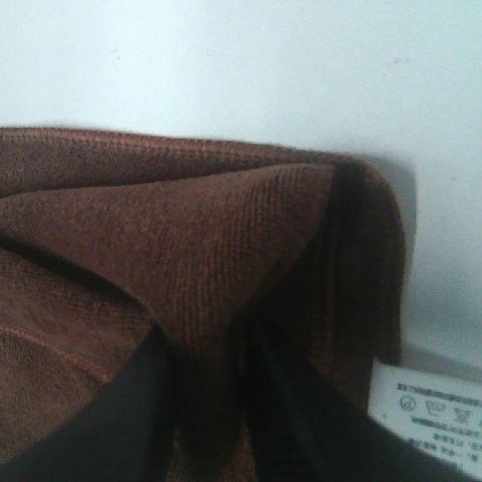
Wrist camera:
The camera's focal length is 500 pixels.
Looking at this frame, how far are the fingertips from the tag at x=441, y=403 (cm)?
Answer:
Roughly 6.4 centimeters.
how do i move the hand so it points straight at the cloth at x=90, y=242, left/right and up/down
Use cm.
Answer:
Left 3.1 centimeters; up 2.1 centimeters.
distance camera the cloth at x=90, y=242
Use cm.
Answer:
Roughly 13.2 centimeters.
